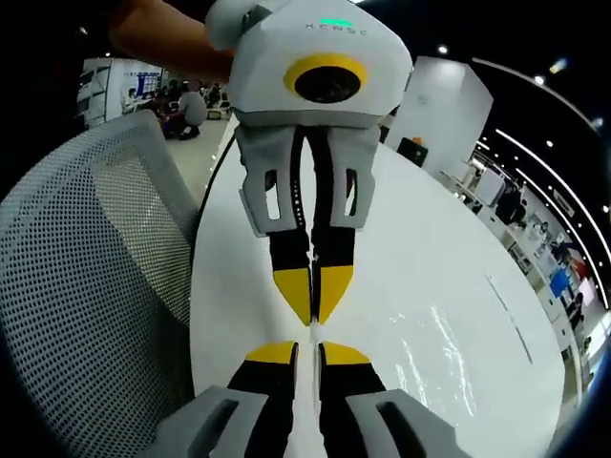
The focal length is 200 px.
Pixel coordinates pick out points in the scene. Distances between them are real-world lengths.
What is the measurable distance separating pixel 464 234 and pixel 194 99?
327.1cm

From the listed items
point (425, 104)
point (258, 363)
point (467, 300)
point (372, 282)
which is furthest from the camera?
point (425, 104)

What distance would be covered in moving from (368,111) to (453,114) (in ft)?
8.255

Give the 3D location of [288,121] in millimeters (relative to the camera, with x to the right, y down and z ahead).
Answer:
(-9, -63, 92)

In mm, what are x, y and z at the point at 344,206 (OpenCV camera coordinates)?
(22, -21, 116)

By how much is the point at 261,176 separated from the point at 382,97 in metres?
0.077

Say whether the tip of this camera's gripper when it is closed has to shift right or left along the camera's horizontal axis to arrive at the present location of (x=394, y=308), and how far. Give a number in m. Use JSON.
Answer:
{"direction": "right", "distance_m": 0.092}

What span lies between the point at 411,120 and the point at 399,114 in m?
0.169

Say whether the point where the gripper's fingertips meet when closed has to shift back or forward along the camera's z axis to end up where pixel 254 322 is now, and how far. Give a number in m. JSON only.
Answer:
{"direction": "forward", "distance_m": 0.031}

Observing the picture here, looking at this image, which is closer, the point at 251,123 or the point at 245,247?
the point at 251,123

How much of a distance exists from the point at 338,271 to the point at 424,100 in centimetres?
256.4

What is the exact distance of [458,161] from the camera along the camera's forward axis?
1707 millimetres

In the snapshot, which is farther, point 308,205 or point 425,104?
point 425,104

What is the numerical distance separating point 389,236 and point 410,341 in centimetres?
18.5

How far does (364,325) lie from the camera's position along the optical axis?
185 mm

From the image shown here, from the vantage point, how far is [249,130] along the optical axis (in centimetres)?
9.8

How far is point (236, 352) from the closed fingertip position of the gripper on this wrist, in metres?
0.074

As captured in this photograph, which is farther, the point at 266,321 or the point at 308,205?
the point at 308,205

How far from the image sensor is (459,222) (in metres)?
0.542

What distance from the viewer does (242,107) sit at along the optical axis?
71 millimetres

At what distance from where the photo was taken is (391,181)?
1.848 ft

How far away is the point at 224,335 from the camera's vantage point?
142 mm

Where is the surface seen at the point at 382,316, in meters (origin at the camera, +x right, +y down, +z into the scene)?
(0.083, 0.082, 0.199)

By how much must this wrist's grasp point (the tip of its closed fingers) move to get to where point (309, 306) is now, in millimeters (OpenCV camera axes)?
(-9, -11, 4)

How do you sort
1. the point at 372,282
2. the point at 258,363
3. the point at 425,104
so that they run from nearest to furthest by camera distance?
the point at 258,363 < the point at 372,282 < the point at 425,104

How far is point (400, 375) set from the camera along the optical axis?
0.149 m

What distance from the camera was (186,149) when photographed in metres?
2.128
